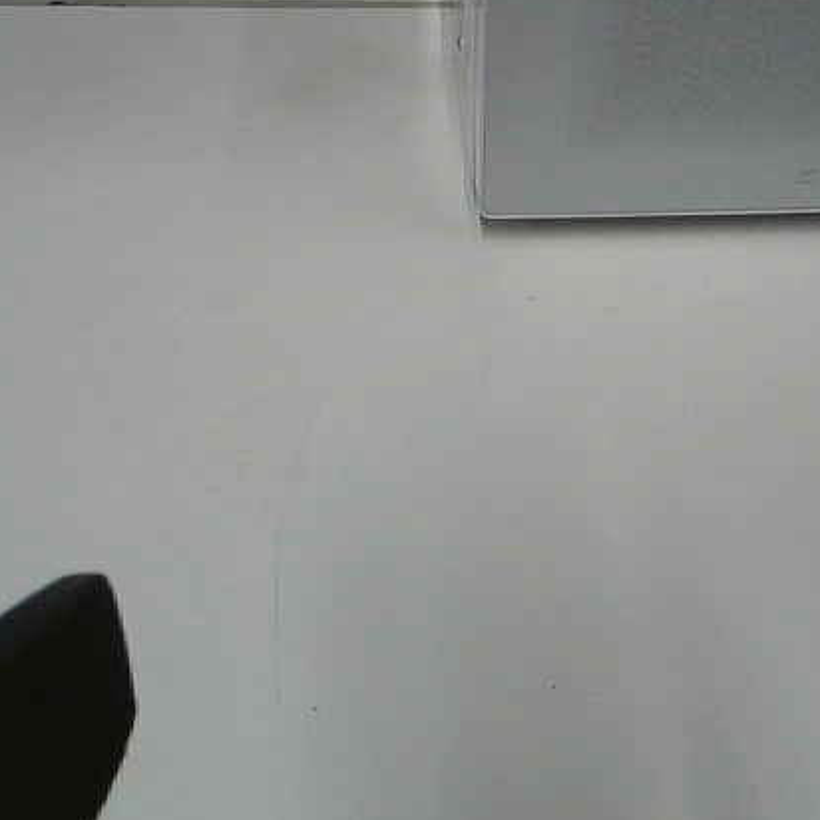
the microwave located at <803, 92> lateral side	right
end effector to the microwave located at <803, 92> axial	415 mm
